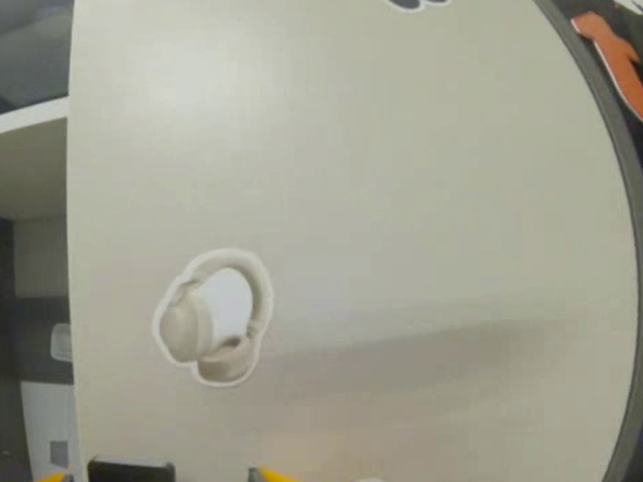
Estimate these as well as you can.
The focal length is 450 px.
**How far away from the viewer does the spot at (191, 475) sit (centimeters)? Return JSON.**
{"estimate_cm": 13.5}

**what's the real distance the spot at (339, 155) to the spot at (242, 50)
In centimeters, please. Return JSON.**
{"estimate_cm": 6.2}

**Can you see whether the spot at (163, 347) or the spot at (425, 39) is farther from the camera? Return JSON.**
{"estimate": "spot at (425, 39)"}

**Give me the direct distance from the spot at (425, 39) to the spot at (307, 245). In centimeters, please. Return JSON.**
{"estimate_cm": 11.5}

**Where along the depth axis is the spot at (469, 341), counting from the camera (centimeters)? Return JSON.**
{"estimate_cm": 15.0}

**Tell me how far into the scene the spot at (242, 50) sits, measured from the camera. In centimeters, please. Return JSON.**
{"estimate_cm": 16.1}

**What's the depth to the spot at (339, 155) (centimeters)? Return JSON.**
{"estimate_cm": 15.6}

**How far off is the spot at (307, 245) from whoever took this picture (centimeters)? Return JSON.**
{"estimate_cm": 15.0}

